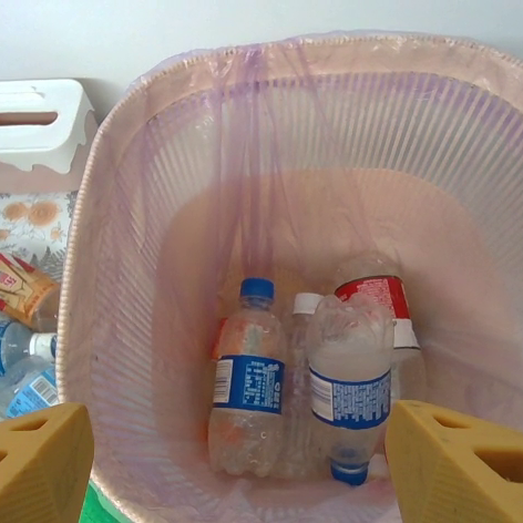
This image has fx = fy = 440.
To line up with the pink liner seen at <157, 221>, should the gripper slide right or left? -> left
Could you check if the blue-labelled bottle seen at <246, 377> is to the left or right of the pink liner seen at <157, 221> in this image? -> right
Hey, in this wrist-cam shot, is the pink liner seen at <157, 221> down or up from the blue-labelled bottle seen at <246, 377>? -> up
